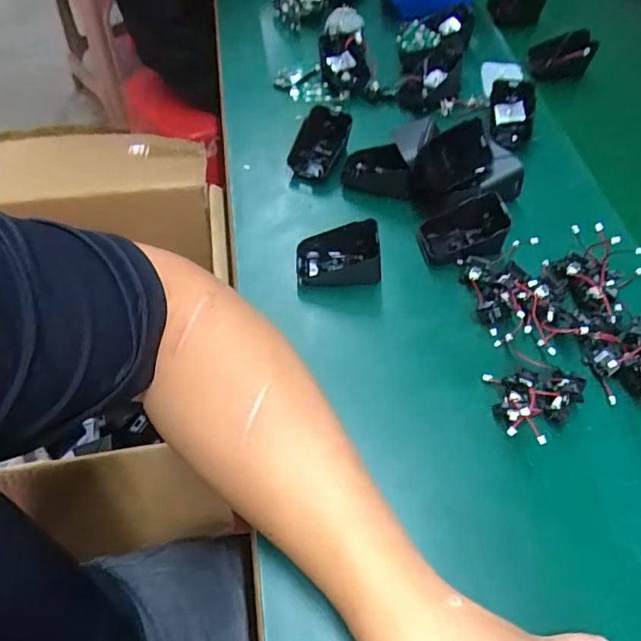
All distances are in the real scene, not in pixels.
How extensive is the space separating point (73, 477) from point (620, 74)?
0.71 meters

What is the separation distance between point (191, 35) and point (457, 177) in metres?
0.51

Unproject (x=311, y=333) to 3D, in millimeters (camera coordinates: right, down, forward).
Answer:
(-7, 11, 422)

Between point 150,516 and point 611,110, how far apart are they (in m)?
0.67

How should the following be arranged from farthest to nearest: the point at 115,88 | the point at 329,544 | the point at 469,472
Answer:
the point at 115,88
the point at 469,472
the point at 329,544

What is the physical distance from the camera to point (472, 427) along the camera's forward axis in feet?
1.22

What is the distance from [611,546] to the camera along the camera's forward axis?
0.33 metres

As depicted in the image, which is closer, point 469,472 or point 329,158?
point 469,472

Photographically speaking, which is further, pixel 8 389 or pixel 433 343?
pixel 433 343

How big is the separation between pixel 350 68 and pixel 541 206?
0.26m

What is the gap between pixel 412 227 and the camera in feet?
1.51

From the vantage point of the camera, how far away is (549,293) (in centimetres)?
39.6

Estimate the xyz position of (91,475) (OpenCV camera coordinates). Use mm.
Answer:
(-212, 143, 488)

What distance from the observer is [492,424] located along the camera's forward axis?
14.54 inches

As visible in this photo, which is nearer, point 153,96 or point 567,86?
point 567,86

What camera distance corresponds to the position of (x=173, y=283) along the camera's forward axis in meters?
0.32

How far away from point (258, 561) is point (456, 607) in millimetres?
120

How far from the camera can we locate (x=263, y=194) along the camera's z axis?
0.49 meters

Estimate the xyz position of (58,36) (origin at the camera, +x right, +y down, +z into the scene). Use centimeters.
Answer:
(-68.5, -74.4, 138.2)

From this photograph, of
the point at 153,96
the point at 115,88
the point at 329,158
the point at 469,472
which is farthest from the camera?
the point at 115,88

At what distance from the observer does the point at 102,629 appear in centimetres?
33.7

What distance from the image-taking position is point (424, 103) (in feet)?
1.84

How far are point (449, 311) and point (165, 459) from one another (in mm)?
295
